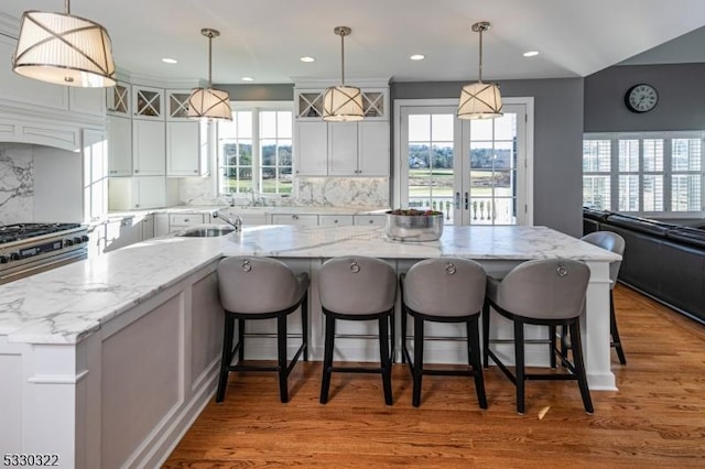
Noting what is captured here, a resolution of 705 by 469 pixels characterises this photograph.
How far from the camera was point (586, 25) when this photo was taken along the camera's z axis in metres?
3.83

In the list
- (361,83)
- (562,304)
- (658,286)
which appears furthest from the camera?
(361,83)

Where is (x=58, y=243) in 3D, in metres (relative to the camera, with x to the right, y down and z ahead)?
(-2.38, 0.08, 3.61)

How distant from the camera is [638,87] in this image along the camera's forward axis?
7543mm

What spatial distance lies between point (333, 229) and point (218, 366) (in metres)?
1.46

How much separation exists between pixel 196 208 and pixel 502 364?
4359mm

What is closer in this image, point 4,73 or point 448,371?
point 448,371

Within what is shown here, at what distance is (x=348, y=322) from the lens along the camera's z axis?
3.10 m

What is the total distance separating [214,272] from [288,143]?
363cm

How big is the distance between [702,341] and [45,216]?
5842 mm

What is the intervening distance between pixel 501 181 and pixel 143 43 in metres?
4.31

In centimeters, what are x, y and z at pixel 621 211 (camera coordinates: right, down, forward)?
(468, -39, 775)

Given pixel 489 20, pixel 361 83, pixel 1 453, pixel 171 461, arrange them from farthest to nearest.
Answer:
pixel 361 83 → pixel 489 20 → pixel 171 461 → pixel 1 453

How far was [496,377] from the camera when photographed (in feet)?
9.43

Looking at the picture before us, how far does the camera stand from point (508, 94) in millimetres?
5594

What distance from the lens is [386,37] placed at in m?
4.06

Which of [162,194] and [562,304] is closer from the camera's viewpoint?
[562,304]

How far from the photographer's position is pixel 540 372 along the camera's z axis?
9.70 feet

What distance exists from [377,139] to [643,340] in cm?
347

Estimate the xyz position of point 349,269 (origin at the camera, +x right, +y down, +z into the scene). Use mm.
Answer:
(-15, 190, 2436)

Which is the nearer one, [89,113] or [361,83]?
[89,113]

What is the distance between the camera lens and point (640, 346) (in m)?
3.41

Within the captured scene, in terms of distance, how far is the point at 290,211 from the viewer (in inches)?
215
